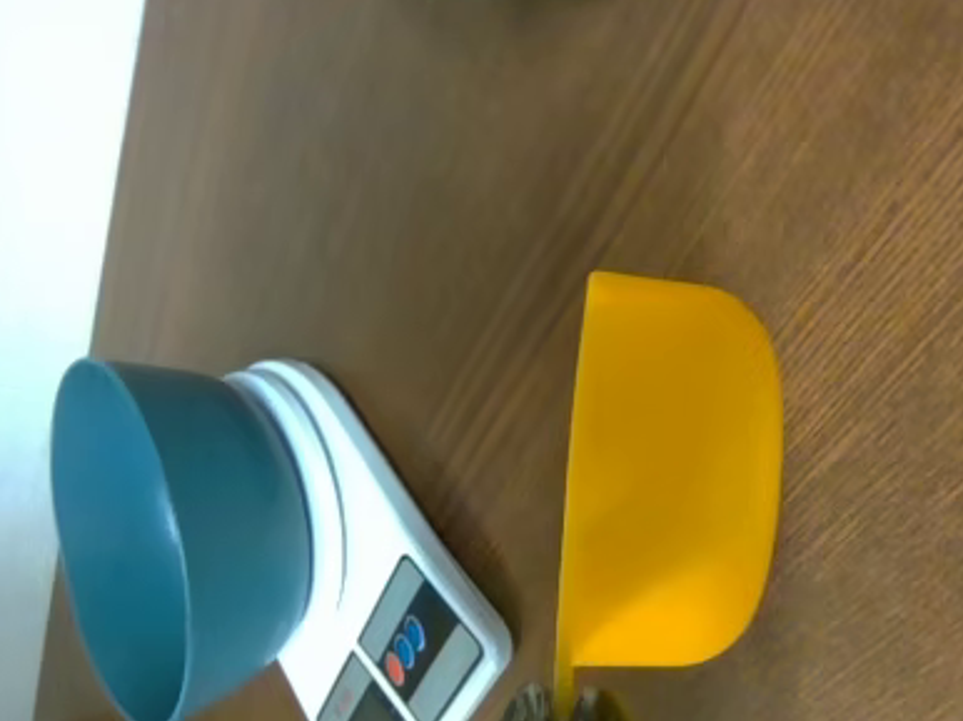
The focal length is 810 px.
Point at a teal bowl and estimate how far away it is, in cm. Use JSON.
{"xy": [175, 482], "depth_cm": 30.3}
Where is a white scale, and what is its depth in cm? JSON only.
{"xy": [397, 652], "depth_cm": 35.7}
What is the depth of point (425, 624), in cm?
34.2
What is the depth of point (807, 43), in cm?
21.8
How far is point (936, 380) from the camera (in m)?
0.205
